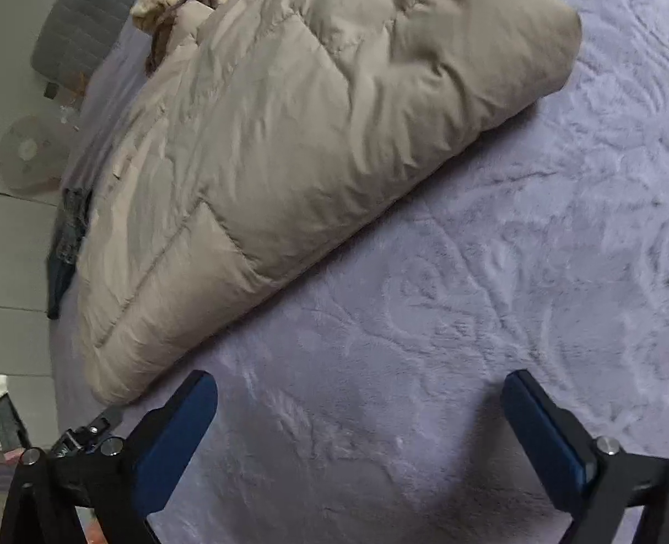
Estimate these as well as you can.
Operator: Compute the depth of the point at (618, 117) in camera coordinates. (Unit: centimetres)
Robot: 9.2 centimetres
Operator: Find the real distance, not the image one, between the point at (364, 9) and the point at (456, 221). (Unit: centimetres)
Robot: 10.0 centimetres
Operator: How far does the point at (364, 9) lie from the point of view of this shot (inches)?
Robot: 4.4 inches
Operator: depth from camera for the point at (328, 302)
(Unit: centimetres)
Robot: 16.6 centimetres
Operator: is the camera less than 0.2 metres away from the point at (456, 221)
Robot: yep
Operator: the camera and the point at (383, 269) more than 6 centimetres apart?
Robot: yep
